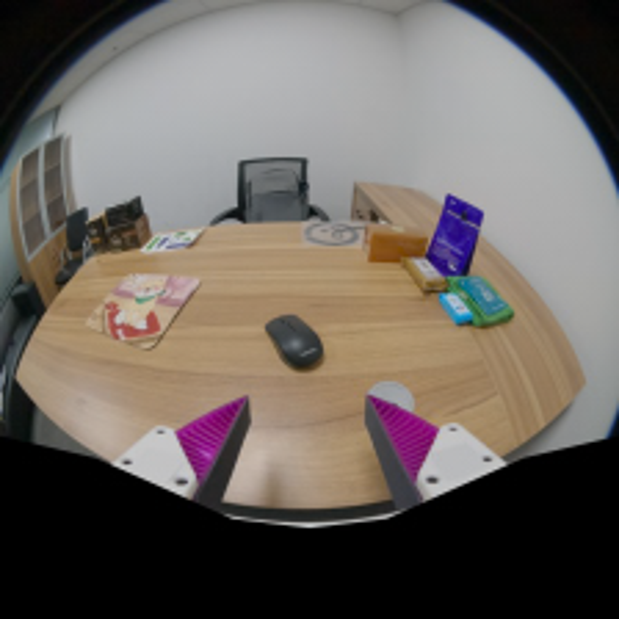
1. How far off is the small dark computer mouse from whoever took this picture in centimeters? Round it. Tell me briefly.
The small dark computer mouse sits about 34 centimeters away.
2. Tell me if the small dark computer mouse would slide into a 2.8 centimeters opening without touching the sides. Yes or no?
No.
